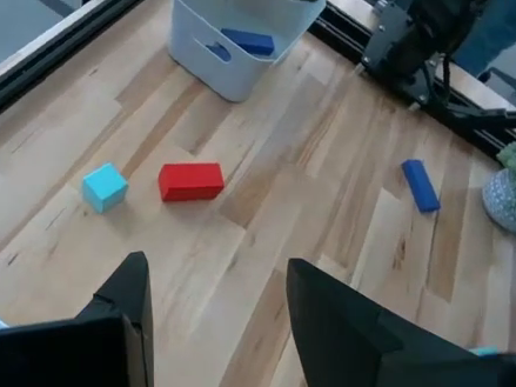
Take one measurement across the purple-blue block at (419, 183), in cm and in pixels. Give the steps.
True size ≈ 7.7 cm
Opposite edges: (409, 160), (431, 211)
Size in pixels = √((431 − 409)² + (211 − 160)²) = 56 px
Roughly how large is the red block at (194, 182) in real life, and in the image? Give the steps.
True size ≈ 6.5 cm
Opposite edges: (159, 182), (223, 182)
Size in pixels = 223 − 159 = 64 px
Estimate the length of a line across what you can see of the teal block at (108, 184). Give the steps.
True size ≈ 4.3 cm
Opposite edges: (85, 200), (122, 176)
Size in pixels = √((122 − 85)² + (200 − 176)²) = 44 px
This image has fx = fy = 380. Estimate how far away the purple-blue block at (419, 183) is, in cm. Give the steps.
Distance = focal length × true size / size in pixels = 380 × 7.7 / 56 = 52.2 cm
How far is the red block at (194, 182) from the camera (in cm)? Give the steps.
Distance = focal length × true size / size in pixels = 380 × 6.5 / 64 = 38.6 cm
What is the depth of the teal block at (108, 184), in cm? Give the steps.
Distance = focal length × true size / size in pixels = 380 × 4.3 / 44 = 37.1 cm
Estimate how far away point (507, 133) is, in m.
0.63
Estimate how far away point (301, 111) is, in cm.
52.1
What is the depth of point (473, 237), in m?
0.53
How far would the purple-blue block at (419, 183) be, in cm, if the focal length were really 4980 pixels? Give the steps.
Distance = focal length × true size / size in pixels = 4980 × 7.7 / 56 = 684.8 cm
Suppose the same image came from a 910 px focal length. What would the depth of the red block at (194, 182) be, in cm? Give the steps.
Distance = focal length × true size / size in pixels = 910 × 6.5 / 64 = 92.4 cm
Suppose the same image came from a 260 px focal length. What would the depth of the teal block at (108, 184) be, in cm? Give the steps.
Distance = focal length × true size / size in pixels = 260 × 4.3 / 44 = 25.4 cm
